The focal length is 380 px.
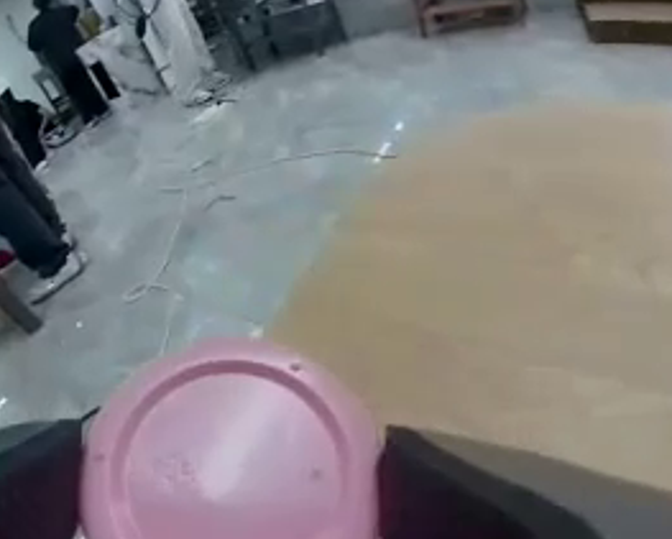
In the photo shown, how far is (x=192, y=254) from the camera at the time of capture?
3.598 ft

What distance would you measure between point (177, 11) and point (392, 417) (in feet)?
9.291

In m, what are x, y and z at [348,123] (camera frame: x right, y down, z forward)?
(0.065, -0.557, 1.458)

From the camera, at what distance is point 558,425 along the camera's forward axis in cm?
15.6

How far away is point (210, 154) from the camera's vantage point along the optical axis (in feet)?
5.371

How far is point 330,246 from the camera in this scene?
0.898 feet

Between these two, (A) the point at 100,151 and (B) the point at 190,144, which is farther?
(A) the point at 100,151

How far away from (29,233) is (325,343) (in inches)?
49.68

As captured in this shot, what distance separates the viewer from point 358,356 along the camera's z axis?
0.204 m

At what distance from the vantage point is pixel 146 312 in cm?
95.4

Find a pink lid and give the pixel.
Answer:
(231, 486)

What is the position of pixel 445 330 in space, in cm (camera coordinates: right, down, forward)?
(5.6, 3.1, 20.3)

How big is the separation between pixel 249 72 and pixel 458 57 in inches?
62.38

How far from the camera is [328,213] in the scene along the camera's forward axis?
1.072m

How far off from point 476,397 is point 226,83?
290.3cm

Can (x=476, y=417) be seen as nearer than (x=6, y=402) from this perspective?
Yes

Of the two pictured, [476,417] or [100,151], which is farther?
[100,151]

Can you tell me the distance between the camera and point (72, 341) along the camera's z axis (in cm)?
93.3
